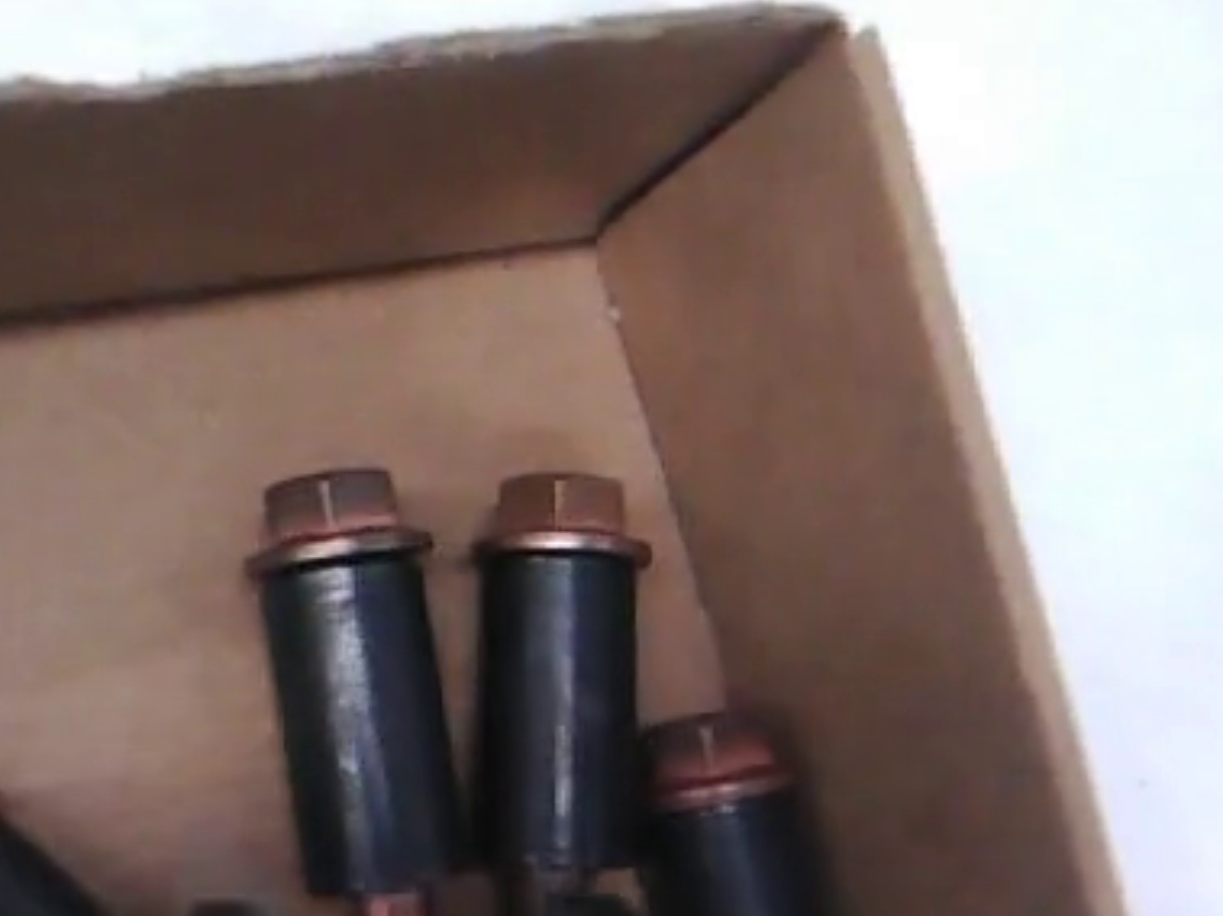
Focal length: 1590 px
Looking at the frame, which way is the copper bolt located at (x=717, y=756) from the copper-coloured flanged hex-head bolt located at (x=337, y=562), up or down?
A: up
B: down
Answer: B: down
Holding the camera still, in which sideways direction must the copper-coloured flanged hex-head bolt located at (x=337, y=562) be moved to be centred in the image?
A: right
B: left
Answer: A: right
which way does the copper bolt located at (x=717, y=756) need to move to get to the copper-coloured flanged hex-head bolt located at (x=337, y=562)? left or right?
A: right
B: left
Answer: B: left
